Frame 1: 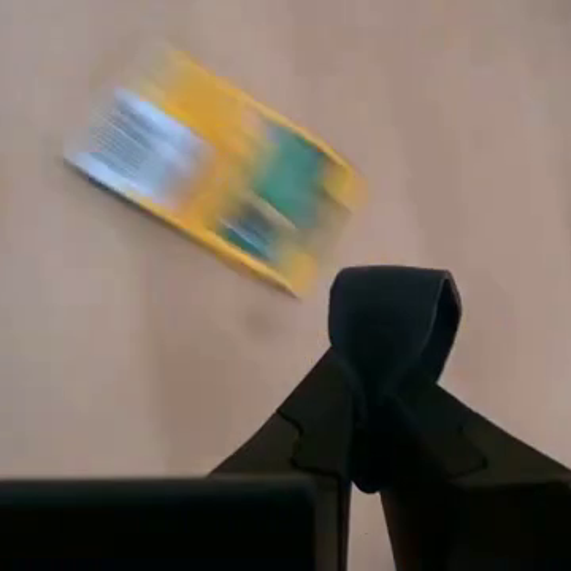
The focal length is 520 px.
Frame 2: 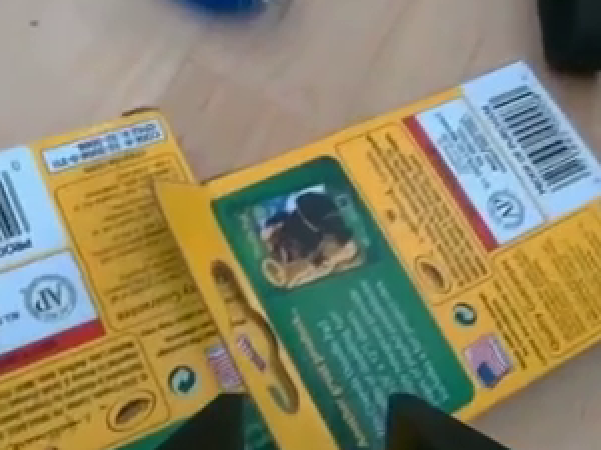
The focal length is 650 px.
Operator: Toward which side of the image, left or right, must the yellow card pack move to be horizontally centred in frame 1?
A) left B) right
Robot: B
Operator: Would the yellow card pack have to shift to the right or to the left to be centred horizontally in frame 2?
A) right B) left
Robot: B
